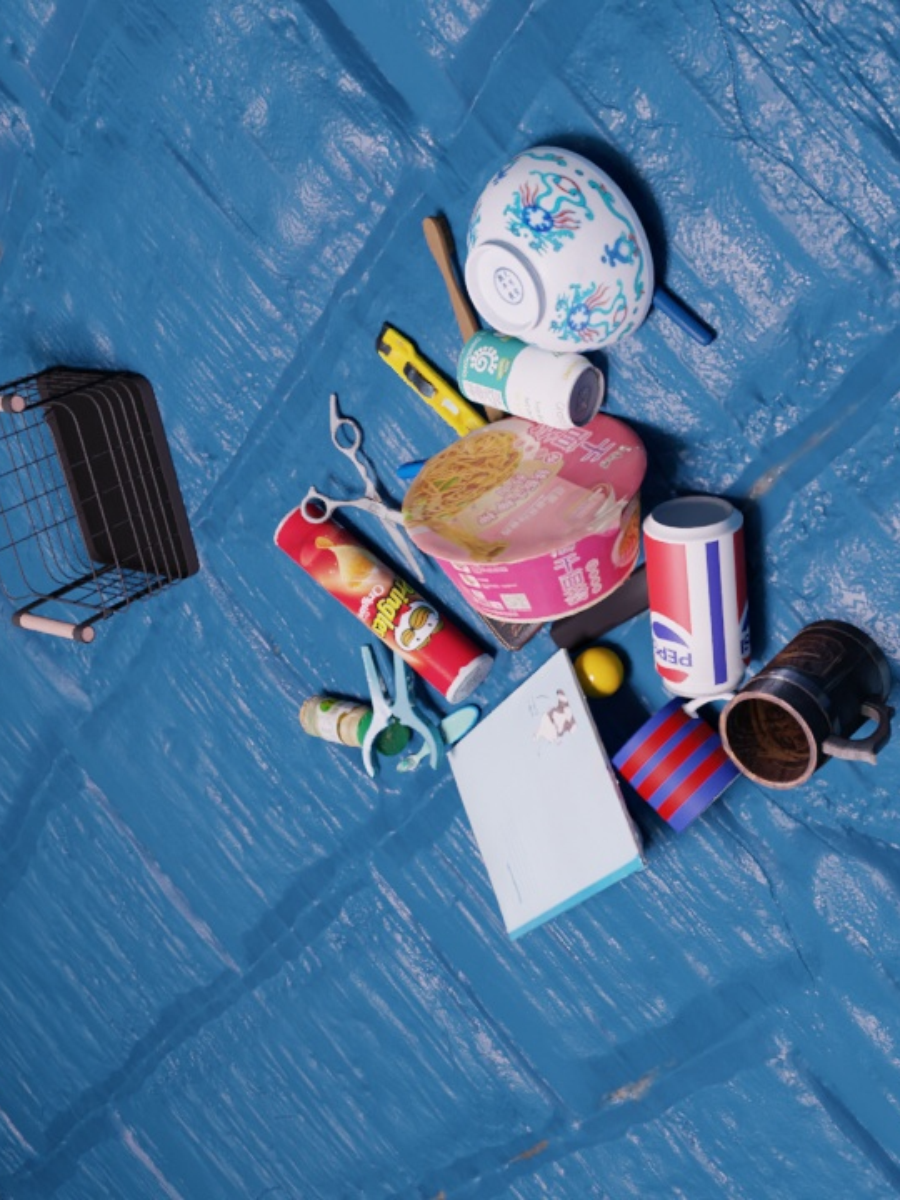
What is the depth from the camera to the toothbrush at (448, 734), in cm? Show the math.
Edges: (399, 771), (479, 705)
Actual size across the view ≈ 9.3 cm
Size in the image = sqrt((479 - 399)^2 + (771 - 705)^2) = 104 px
Focal length ≈ 1530 px
Depth = focal length * actual size / size in the image = 1530 * 9.3 / 104 = 136.8 cm
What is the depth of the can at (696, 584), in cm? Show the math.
Edges: (687, 496), (701, 698)
Actual size across the view ≈ 14.6 cm
Size in the image = sqrt((701 - 687)^2 + (698 - 496)^2) = 202 px
Depth = focal length * actual size / size in the image = 1530 * 14.6 / 202 = 110.6 cm
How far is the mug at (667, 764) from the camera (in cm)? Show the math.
Edges: (641, 725), (716, 799)
Actual size across the view ≈ 8.0 cm
Size in the image = sqrt((716 - 641)^2 + (799 - 725)^2) = 105 px
Depth = focal length * actual size / size in the image = 1530 * 8.0 / 105 = 116.6 cm
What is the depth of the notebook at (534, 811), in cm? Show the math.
Edges: (501, 702), (578, 904)
Actual size across the view ≈ 17.9 cm
Size in the image = sqrt((578 - 501)^2 + (904 - 702)^2) = 216 px
Depth = focal length * actual size / size in the image = 1530 * 17.9 / 216 = 126.8 cm
